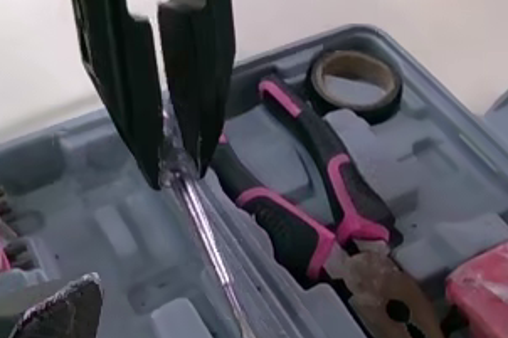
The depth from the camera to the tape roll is 31.1 cm.
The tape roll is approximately 4.3 cm in width.
